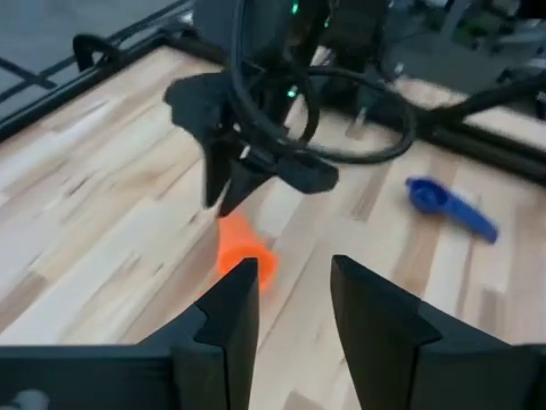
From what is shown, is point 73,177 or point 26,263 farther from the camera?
point 73,177

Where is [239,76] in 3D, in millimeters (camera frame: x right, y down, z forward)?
(-23, -88, 253)

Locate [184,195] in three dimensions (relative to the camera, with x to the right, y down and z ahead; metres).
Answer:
(-0.115, -0.012, 0.475)

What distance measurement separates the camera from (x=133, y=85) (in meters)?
0.618

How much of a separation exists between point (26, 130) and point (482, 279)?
64.2cm

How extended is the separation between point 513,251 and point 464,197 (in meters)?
0.095

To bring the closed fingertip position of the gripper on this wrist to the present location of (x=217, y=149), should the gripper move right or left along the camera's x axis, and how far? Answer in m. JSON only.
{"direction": "left", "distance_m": 0.056}

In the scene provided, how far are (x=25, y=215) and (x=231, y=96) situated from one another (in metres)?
0.325

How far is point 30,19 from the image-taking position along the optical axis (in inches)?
98.02

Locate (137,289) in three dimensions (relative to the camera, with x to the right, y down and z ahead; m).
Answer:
(-0.144, 0.089, 0.382)

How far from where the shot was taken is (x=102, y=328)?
352 mm

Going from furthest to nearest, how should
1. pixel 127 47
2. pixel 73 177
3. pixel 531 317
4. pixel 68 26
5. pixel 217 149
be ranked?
pixel 68 26
pixel 127 47
pixel 73 177
pixel 531 317
pixel 217 149

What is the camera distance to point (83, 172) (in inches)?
18.85

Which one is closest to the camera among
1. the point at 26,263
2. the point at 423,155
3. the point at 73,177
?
the point at 26,263

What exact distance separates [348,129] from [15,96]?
2070 mm

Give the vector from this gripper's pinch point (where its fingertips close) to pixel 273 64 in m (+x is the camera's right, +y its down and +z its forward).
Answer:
(-0.006, -0.125, 0.165)

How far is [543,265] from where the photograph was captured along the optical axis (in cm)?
46.9

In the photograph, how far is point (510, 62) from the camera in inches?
105.61

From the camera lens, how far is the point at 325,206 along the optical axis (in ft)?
1.607

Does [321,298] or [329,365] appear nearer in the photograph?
[329,365]

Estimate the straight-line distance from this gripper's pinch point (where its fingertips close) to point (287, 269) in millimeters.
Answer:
316

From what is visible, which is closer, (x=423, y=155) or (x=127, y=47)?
(x=423, y=155)

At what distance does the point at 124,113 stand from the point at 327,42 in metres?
0.331

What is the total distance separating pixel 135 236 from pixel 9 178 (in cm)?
19.4

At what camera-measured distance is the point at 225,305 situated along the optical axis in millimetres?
72

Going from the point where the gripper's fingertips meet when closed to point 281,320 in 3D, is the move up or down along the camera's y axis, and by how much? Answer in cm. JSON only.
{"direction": "down", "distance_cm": 9.9}

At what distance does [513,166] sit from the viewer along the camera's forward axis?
57.6 cm
